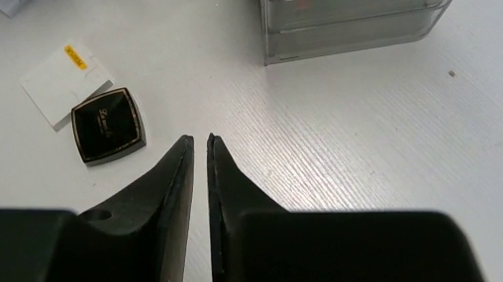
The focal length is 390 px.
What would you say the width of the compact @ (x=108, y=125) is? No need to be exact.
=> Roughly 7 centimeters
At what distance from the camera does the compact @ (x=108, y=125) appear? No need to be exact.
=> Roughly 38 centimeters
